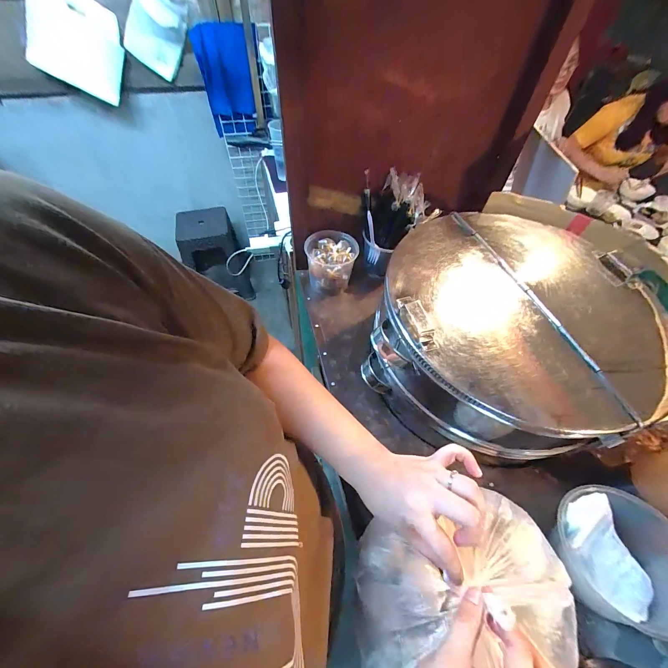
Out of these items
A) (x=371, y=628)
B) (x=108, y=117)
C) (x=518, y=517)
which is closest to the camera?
(x=371, y=628)

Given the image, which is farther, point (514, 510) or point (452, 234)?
point (452, 234)

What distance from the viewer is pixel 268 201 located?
1.910 m

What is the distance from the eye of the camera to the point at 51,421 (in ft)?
0.445

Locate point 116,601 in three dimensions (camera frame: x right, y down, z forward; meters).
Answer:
(-0.098, 0.121, 0.136)

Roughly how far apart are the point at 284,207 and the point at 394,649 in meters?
1.220

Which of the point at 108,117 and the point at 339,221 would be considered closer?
the point at 339,221

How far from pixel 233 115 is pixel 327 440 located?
5.924ft

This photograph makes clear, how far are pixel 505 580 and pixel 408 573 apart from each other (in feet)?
0.304

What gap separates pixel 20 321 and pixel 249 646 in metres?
0.199

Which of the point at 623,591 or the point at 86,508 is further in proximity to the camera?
the point at 623,591

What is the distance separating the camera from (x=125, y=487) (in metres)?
0.152

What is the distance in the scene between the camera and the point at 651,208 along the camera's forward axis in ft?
4.940

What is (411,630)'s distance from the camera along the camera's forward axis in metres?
0.286

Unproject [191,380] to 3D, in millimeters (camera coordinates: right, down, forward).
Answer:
(-93, 30, 197)

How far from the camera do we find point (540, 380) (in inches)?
14.33

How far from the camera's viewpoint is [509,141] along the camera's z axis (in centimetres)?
64.1

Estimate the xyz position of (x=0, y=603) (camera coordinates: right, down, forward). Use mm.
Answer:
(-124, 100, 112)

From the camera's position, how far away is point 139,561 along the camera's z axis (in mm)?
148

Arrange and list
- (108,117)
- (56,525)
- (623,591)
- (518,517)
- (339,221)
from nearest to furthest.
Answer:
1. (56,525)
2. (518,517)
3. (623,591)
4. (339,221)
5. (108,117)

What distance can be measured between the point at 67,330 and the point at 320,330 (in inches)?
20.30

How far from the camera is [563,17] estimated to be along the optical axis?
0.471 metres

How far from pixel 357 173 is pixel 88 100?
1.632m
